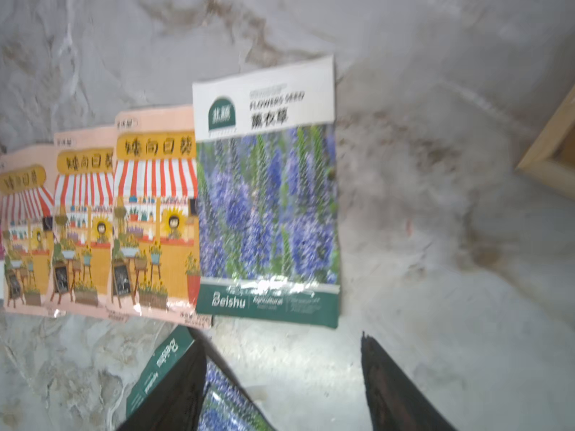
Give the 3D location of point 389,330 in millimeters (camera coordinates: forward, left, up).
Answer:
(155, -65, -68)

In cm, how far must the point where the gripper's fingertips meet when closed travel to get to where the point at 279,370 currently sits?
10.1

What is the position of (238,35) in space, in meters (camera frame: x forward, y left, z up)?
(0.186, 0.039, 0.130)

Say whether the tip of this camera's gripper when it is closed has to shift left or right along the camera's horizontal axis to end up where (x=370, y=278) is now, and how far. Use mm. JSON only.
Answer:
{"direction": "right", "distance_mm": 54}

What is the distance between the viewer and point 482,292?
13.9 cm

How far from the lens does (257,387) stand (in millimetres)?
185

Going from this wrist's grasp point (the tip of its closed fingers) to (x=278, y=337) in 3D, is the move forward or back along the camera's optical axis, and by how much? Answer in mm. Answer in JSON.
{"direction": "forward", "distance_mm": 84}

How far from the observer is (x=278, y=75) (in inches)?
6.92

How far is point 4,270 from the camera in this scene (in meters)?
0.283

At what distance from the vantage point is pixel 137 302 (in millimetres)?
218

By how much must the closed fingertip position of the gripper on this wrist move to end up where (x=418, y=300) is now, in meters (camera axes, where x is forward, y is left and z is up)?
(0.054, -0.081, 0.001)

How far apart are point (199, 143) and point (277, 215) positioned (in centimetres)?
8.8

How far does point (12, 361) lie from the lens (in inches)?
11.29

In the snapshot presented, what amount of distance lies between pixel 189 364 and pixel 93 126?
26.1 cm

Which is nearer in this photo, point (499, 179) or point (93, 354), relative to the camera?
point (499, 179)

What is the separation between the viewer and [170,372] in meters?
0.075

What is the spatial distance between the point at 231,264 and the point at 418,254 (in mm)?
131

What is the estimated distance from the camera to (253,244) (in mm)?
183

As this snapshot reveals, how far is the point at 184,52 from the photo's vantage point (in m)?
0.202

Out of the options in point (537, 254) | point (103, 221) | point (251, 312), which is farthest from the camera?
point (103, 221)

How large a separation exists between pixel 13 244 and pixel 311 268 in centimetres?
35.3

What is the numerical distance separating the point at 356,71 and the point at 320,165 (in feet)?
0.201

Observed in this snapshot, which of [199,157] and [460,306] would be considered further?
[199,157]

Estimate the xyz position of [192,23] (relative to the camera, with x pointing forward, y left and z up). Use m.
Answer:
(0.199, 0.079, 0.149)

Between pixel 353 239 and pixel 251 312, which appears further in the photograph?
pixel 251 312

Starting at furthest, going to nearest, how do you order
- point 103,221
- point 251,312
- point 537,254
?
point 103,221, point 251,312, point 537,254

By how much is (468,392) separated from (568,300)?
70mm
